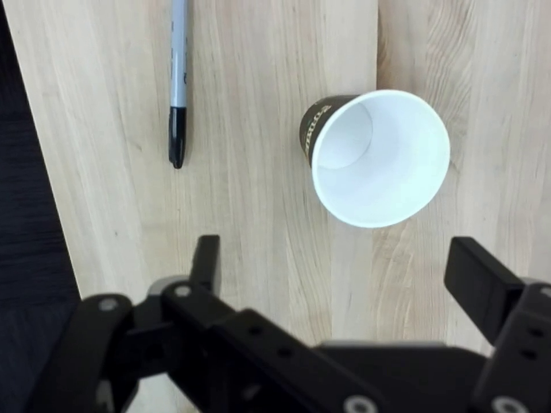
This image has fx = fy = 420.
**How far does the point at <434, 41> lie from the point of view of this shot?**
355 mm

**How far away does the point at <524, 286> sit from the point where this was shot?**
127 mm

**please estimate depth for the point at <20, 297>**
1329 mm

